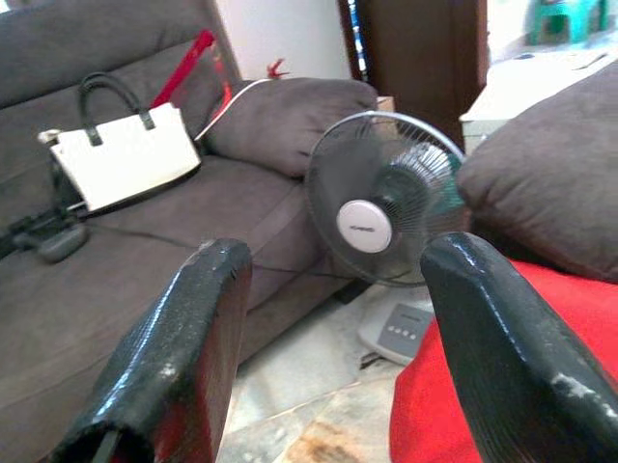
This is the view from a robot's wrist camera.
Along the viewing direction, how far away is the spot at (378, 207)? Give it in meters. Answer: 0.657
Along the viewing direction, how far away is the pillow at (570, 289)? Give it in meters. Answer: 0.392
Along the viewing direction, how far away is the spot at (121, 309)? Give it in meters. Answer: 0.708
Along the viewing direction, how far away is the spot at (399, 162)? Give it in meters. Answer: 0.644
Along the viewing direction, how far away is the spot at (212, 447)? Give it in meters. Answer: 0.069
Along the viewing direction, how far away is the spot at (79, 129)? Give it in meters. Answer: 0.993
